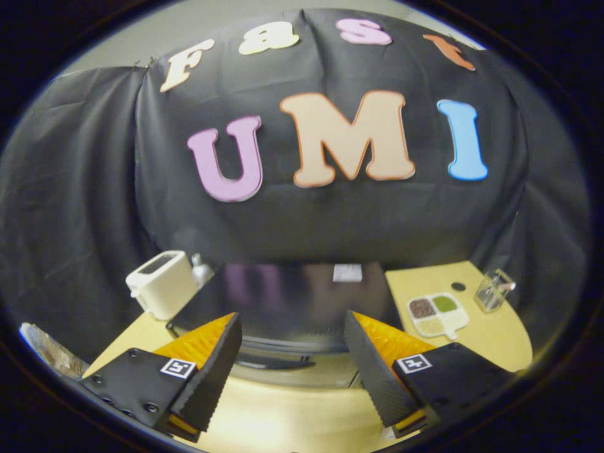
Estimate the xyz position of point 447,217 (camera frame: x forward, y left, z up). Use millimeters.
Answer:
(545, -467, 39)

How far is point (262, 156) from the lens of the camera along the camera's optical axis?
59.5 cm

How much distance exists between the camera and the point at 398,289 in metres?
0.510

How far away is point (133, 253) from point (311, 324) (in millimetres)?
870

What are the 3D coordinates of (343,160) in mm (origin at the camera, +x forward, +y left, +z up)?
(553, -120, 217)

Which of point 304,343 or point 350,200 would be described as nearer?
point 304,343

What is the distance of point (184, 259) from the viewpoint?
52.4 centimetres

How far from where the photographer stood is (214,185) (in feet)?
2.200

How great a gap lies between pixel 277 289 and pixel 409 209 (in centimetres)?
48.2

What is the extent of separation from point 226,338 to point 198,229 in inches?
28.89

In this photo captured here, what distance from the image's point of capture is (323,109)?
0.495 metres

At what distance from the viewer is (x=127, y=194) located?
64.9 cm

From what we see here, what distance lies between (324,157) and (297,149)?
8.3 cm

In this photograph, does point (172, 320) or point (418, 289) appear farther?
point (418, 289)

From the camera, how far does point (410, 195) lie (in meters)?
0.553

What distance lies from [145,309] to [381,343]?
56.7cm

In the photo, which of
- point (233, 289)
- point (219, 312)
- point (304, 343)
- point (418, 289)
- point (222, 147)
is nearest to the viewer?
point (304, 343)

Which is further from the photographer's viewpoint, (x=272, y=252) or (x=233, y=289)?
(x=272, y=252)

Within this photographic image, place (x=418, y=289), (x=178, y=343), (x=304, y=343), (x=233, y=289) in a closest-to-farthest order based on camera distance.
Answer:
(x=178, y=343) → (x=304, y=343) → (x=233, y=289) → (x=418, y=289)

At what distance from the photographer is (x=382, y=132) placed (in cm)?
49.6

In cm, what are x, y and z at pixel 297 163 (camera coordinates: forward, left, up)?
(58.1, 1.1, 21.3)

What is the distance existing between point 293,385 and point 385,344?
28.0 centimetres

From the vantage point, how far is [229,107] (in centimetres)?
54.1
